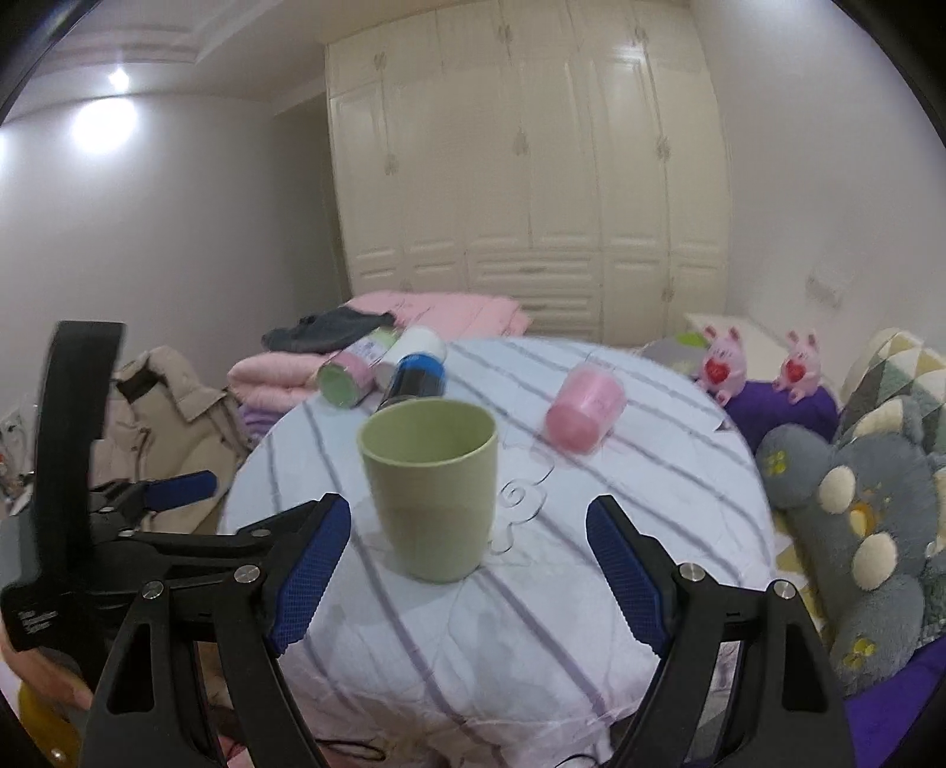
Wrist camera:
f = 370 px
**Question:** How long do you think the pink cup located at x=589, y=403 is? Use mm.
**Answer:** 87

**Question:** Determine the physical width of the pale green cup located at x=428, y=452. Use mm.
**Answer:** 69

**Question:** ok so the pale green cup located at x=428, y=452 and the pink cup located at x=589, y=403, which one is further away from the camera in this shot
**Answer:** pink cup

